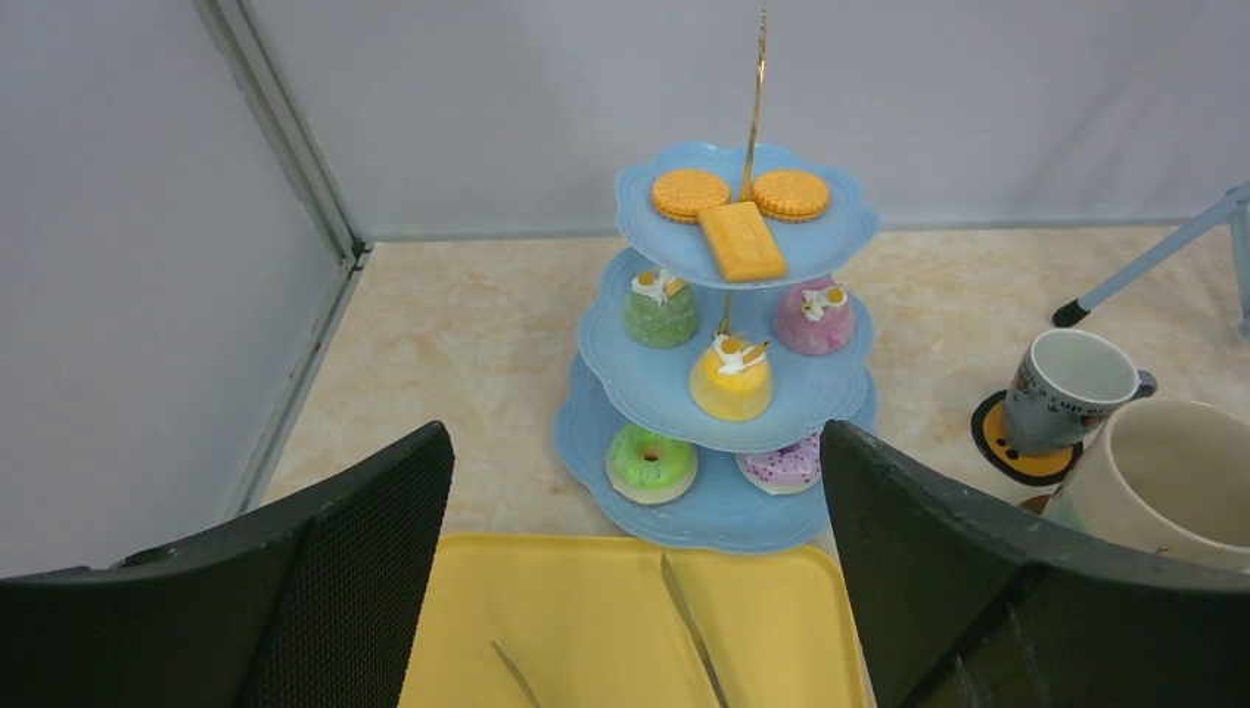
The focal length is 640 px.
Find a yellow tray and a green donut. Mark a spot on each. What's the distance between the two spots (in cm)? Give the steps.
Yellow tray: pixel (562, 596), depth ≈ 44.2 cm
Green donut: pixel (653, 460), depth ≈ 47.5 cm
Offset in the image plane ≈ 11.0 cm
Depth offset = 47.5 - 44.2 = 3.3 cm
Straight-line distance = sqrt(offset in the image plane^2 + depth offset^2) = sqrt(11.0^2 + 3.3^2) = 11.5 cm
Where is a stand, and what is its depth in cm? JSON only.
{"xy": [1221, 210], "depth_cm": 46.9}
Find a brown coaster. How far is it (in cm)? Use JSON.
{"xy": [1035, 471], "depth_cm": 48.4}
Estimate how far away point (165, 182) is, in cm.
49.6
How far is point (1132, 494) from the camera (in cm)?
31.8
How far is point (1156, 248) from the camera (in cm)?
50.6
